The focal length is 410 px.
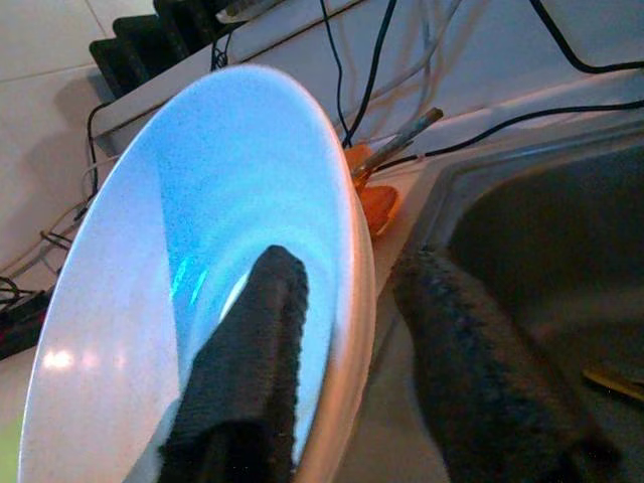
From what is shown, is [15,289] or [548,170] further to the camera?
[15,289]

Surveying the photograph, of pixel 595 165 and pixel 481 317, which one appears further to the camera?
pixel 595 165

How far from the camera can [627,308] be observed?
400 mm

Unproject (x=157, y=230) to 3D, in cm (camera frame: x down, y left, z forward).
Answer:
(-0.3, 7.8, 18.9)

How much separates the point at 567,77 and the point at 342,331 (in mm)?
482

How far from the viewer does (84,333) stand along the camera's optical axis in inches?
7.18

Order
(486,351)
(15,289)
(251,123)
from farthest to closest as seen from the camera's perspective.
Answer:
(15,289) > (251,123) > (486,351)

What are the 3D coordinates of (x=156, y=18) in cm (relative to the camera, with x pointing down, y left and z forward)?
(-40.9, 31.2, 75.4)

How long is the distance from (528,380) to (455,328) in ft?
0.05

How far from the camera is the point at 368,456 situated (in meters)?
0.18

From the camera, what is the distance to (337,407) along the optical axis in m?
0.07

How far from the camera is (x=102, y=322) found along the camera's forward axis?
185 mm

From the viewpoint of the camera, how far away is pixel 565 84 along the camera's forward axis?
43.4 centimetres

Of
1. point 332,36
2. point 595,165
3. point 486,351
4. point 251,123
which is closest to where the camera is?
point 486,351

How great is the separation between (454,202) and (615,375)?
0.679ft

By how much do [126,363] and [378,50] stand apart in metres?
0.39

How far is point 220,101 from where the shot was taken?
15.2 cm

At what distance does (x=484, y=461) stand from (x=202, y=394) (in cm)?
4.3

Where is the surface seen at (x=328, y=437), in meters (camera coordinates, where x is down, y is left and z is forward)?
(0.034, -0.001, 0.068)

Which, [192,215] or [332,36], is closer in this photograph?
[192,215]

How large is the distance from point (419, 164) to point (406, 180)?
0.04 metres

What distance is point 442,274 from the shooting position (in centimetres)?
8.4

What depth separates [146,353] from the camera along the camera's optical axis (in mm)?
184
